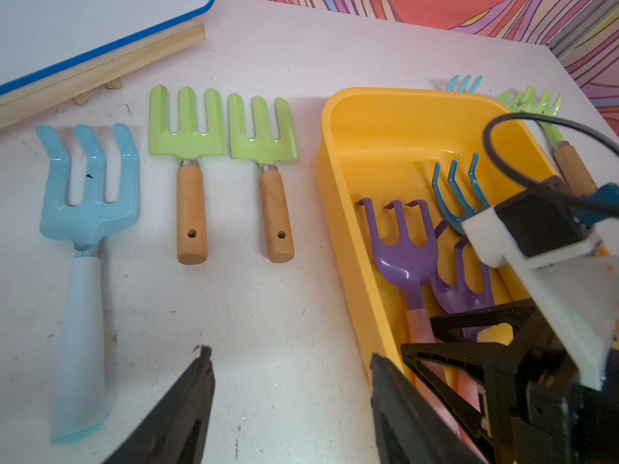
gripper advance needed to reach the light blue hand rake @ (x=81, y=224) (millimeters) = 119
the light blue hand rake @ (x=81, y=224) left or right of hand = left
